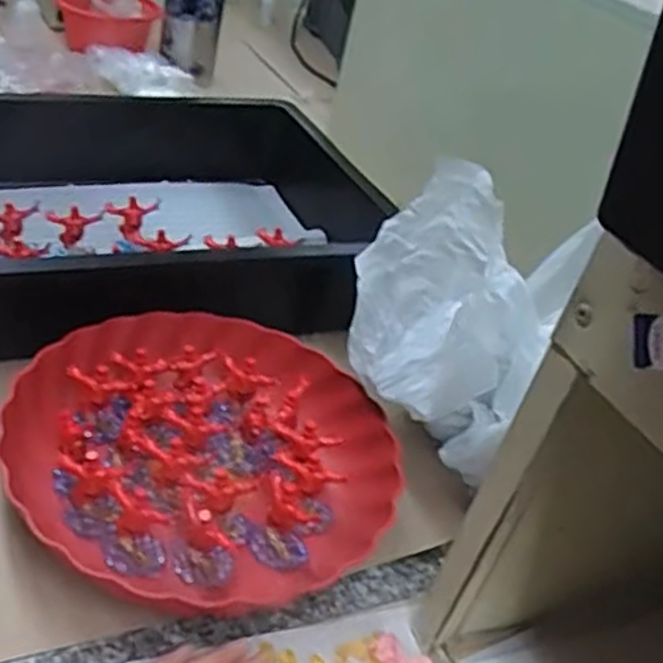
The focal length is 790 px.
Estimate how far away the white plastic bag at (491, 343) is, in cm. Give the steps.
Opposite edges: (595, 219), (467, 483)
Real size ≈ 19.2 cm
Size in the image = sqrt((595 - 467)^2 + (483 - 219)^2) = 293 px
Distance = focal length * real size / size in the image = 790 * 19.2 / 293 = 51.8 cm
